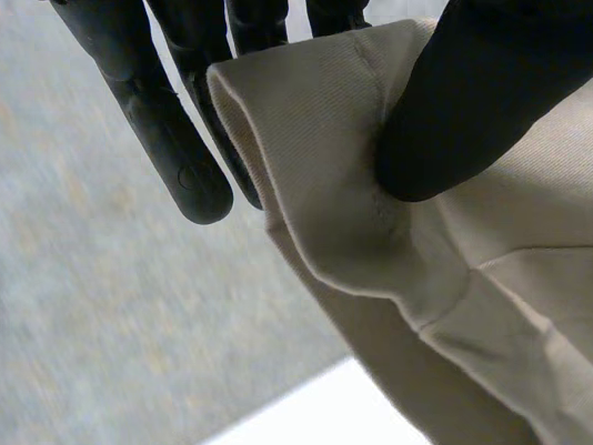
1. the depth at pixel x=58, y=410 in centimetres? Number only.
66.7
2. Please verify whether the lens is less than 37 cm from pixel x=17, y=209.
No.
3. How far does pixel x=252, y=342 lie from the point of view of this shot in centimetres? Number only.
72.9
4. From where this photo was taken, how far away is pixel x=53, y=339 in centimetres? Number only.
66.9
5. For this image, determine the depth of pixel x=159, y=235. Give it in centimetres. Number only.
70.4
